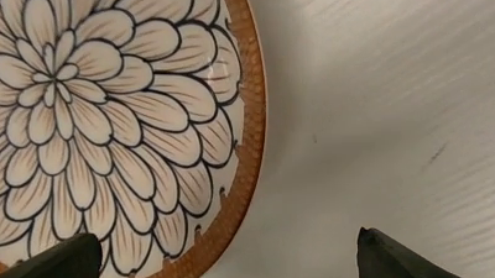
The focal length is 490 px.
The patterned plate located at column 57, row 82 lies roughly 11.8 centimeters from the fingertips.
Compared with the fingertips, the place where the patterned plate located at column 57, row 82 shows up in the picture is higher.
